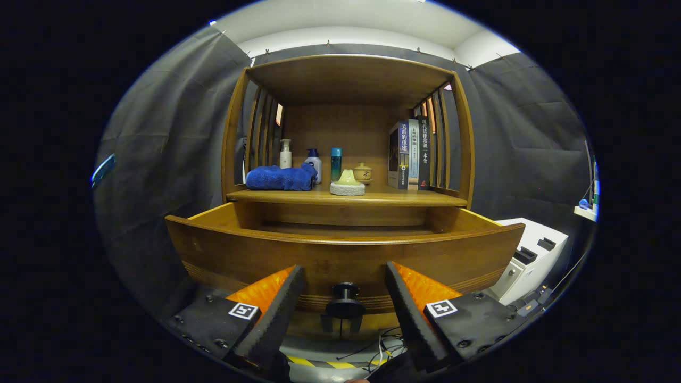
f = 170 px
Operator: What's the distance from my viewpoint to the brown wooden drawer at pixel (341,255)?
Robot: About 15.7cm.
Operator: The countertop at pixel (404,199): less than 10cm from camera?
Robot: no
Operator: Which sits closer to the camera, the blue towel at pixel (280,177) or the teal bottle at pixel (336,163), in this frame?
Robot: The blue towel, by the look of it.
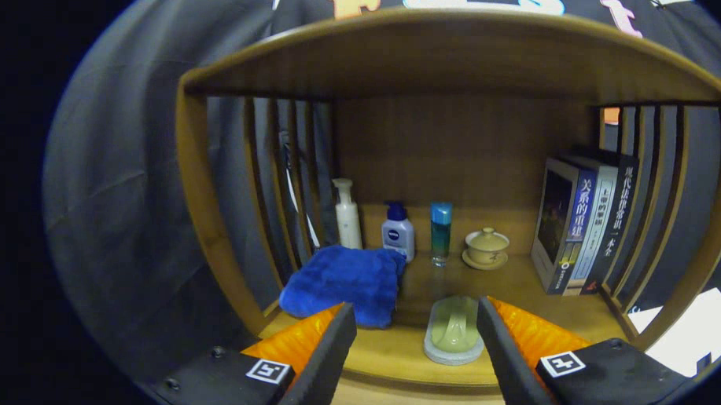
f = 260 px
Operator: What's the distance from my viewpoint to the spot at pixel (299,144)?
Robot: About 42.7cm.
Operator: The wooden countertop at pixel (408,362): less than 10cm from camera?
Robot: no
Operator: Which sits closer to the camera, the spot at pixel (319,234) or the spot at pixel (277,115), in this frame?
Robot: The spot at pixel (277,115), by the look of it.
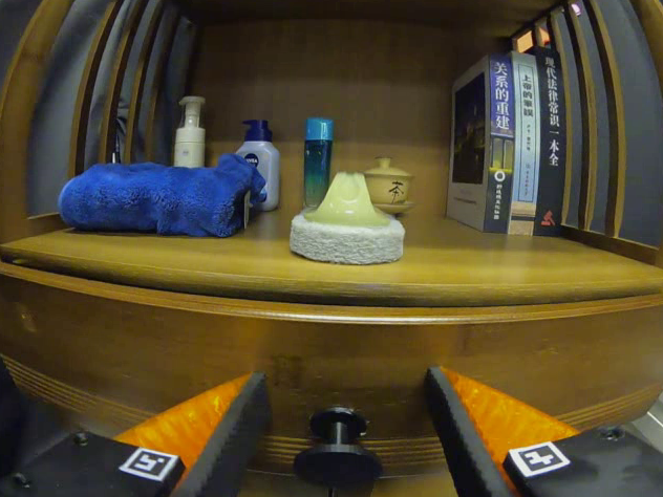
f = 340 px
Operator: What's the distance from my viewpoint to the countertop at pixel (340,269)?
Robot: About 19.9cm.
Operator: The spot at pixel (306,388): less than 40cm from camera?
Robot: yes
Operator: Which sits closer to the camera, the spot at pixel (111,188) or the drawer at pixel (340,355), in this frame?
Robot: The drawer at pixel (340,355), by the look of it.
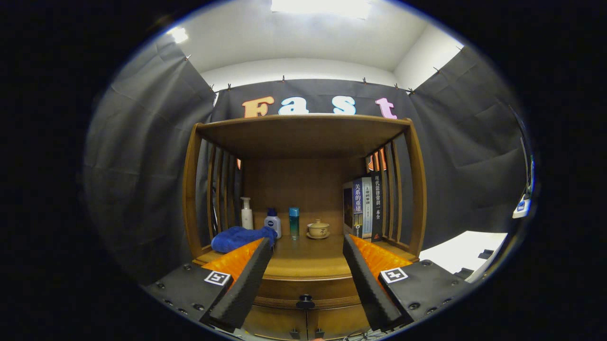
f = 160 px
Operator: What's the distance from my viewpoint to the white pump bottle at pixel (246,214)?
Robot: About 56.1cm.
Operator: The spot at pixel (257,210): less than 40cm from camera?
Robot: no
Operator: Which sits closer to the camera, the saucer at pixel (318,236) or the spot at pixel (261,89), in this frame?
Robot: The saucer at pixel (318,236), by the look of it.
